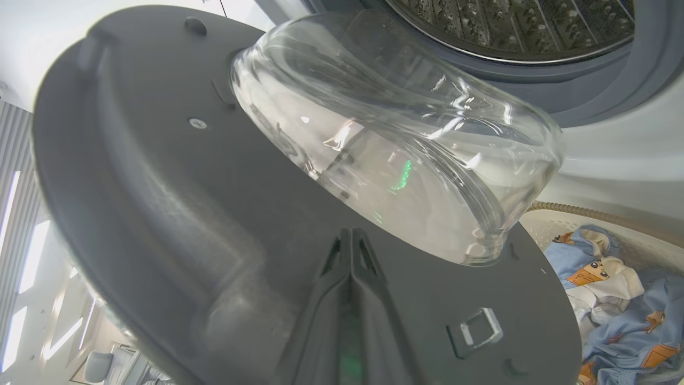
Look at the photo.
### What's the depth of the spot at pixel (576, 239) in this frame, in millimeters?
Roughly 366 millimeters

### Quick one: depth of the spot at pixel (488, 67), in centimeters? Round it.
Roughly 33 centimeters

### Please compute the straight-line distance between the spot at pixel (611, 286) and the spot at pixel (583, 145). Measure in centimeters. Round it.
Roughly 22 centimeters

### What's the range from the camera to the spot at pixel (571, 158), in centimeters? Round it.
Roughly 31 centimeters

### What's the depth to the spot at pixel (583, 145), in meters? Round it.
Roughly 0.28 meters

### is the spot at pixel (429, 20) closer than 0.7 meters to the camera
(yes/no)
Yes

